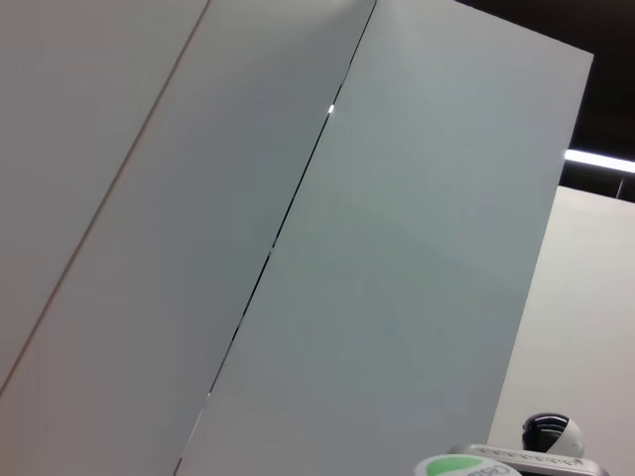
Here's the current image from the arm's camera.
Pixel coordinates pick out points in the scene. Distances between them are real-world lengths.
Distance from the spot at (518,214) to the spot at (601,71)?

Estimated: 113.4 inches.

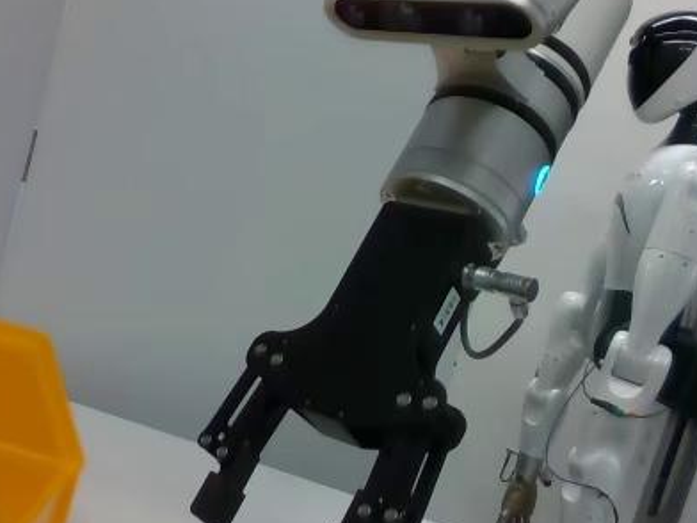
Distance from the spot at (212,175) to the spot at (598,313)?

Estimated: 55.7 inches.

